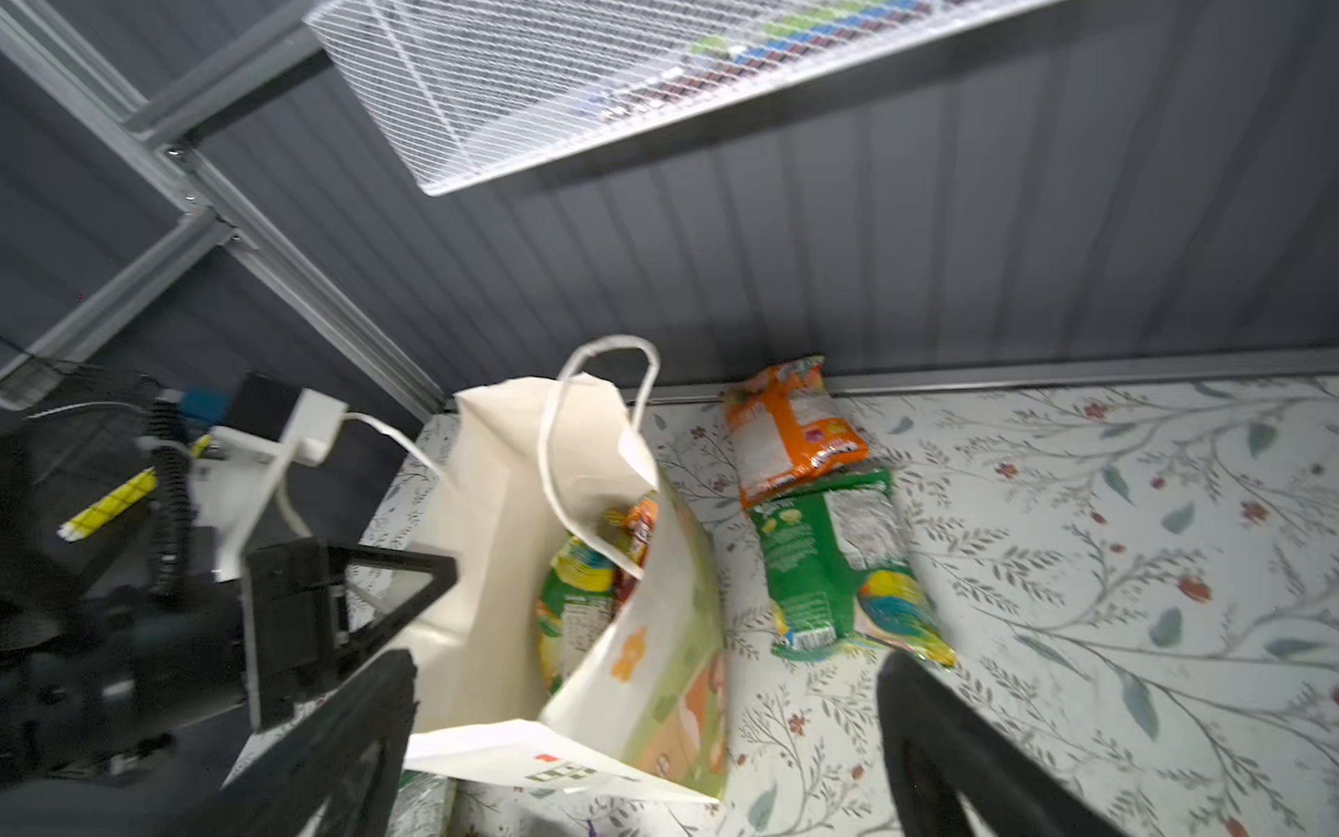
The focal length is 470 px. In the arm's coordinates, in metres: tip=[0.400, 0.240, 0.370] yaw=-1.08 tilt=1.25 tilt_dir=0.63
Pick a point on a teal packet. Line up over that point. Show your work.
Teal packet: at (844, 588)
Where the gripper would land: (822, 822)
Offset right in the image ≈ 0.055 m
Offset up in the image ≈ 0.129 m
Image right, in the arm's axes = (cos(yaw), sin(yaw)) = (cos(-1.08), sin(-1.08)) = (0.471, -0.882)
Image up, in the arm's axes = (-sin(yaw), cos(yaw)) = (0.882, 0.471)
Move = offset right × image right + offset up × image up = 0.055 × (0.471, -0.882) + 0.129 × (0.882, 0.471) = (0.140, 0.012) m
Target = tip + move = (0.400, 0.240) + (0.140, 0.012) = (0.540, 0.252) m
Length of the move = √(0.140² + 0.012²) = 0.141 m
Lined up already (within 0.02 m)? 0.141 ≥ 0.02, so no
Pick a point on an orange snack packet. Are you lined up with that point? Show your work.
Orange snack packet: at (792, 437)
Where the gripper would land: (822, 822)
Offset right in the image ≈ 0.046 m, ignoring height (the point only appears left of the landing spot because of the viewpoint)
Offset up in the image ≈ 0.278 m
Image right, in the arm's axes = (cos(yaw), sin(yaw)) = (cos(-1.08), sin(-1.08)) = (0.471, -0.882)
Image up, in the arm's axes = (-sin(yaw), cos(yaw)) = (0.882, 0.471)
Move = offset right × image right + offset up × image up = 0.046 × (0.471, -0.882) + 0.278 × (0.882, 0.471) = (0.267, 0.090) m
Target = tip + move = (0.400, 0.240) + (0.267, 0.090) = (0.667, 0.330) m
Length of the move = √(0.267² + 0.090²) = 0.282 m
Lined up (within 0.02 m)? 0.282 ≥ 0.02, so no
